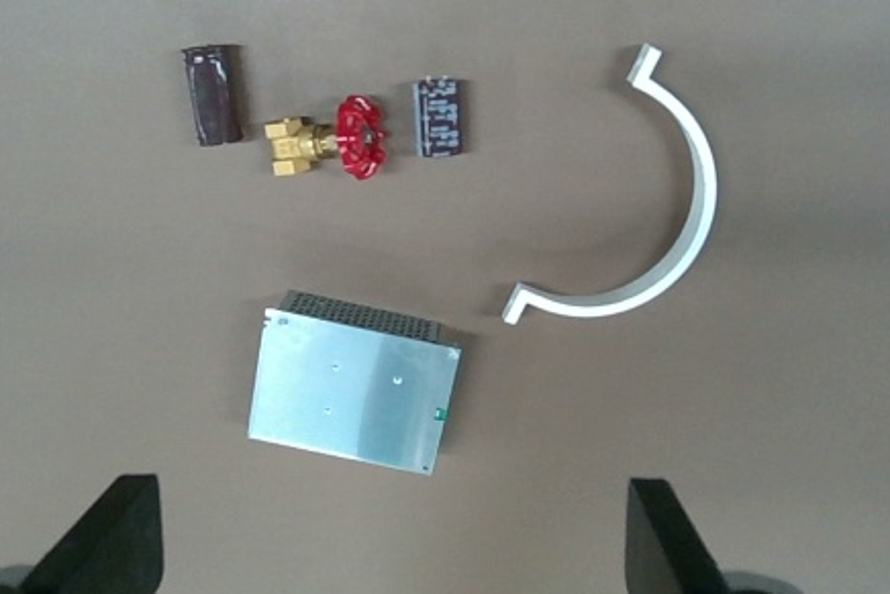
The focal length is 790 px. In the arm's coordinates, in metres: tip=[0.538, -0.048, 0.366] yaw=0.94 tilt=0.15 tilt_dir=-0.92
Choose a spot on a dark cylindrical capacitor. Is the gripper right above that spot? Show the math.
Dark cylindrical capacitor: at (213, 66)
Where the gripper would land: (451, 186)
Offset right in the image ≈ -0.145 m
Offset up in the image ≈ 0.083 m
Image right, in the arm's axes = (cos(yaw), sin(yaw)) = (cos(0.94), sin(0.94)) = (0.590, 0.808)
Image up, in the arm's axes = (-sin(yaw), cos(yaw)) = (-0.808, 0.590)
Move = offset right × image right + offset up × image up = -0.145 × (0.590, 0.808) + 0.083 × (-0.808, 0.590) = (-0.153, -0.068) m
New position = tip + move = (0.538, -0.048) + (-0.153, -0.068) = (0.385, -0.116) m
Distance to move = √((-0.153)² + (-0.068)²) = 0.167 m
Lined up (within 0.02 m)? 0.167 ≥ 0.02, so no
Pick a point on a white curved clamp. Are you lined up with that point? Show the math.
White curved clamp: at (693, 235)
Where the gripper would land: (451, 186)
Offset right in the image ≈ 0.154 m
Offset up in the image ≈ -0.030 m
Image right, in the arm's axes = (cos(yaw), sin(yaw)) = (cos(0.94), sin(0.94)) = (0.590, 0.808)
Image up, in the arm's axes = (-sin(yaw), cos(yaw)) = (-0.808, 0.590)
Move = offset right × image right + offset up × image up = 0.154 × (0.590, 0.808) + (-0.030) × (-0.808, 0.590) = (0.115, 0.107) m
New position = tip + move = (0.538, -0.048) + (0.115, 0.107) = (0.653, 0.059) m
Distance to move = √(0.115² + 0.107²) = 0.157 m
Lined up (within 0.02 m)? 0.157 ≥ 0.02, so no
